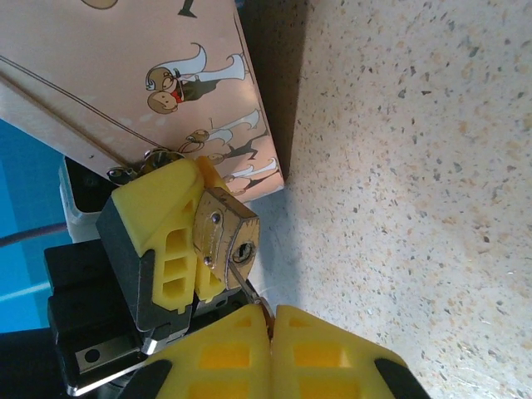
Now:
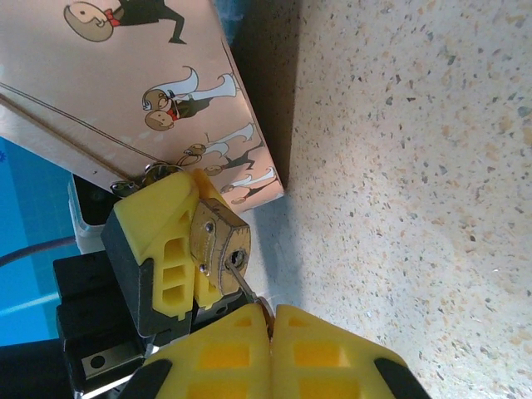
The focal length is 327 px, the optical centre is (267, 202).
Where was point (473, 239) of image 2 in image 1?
[487, 240]
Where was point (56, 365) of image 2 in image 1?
[48, 359]
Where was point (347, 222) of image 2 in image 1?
[350, 218]
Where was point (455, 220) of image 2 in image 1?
[469, 220]
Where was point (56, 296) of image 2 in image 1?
[47, 286]
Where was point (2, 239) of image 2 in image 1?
out of view
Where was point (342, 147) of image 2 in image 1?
[348, 141]
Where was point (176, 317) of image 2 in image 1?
[176, 310]
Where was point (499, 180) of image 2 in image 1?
[519, 180]
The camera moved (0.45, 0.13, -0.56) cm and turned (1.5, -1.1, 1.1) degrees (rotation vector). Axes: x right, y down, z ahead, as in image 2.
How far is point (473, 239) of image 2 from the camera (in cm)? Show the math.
Match in image 1: (487, 240)
Lens distortion: small
Corrected for the turn = (487, 240) rotated by (-1.5, 1.1, -1.1) degrees = (498, 245)
Shift in x = 498 - 473 = 25 px
Pixels from centre = 498 - 267 = 231 px
Depth = (focal length * move right - pixels from centre * move ahead) / shift = (327 * 0.45 - 231 * (-0.56)) / 25 = (147.15 - (-129.36)) / 25 = 276.51 / 25 = 11.1 cm
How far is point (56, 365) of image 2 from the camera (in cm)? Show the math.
Match in image 1: (48, 359)
Lens distortion: small
Corrected for the turn = (48, 359) rotated by (-1.5, 1.1, -1.1) degrees = (57, 372)
Shift in y = 372 - 365 = 7 px, too small to triangulate
Estimated depth ~ 19.0 cm
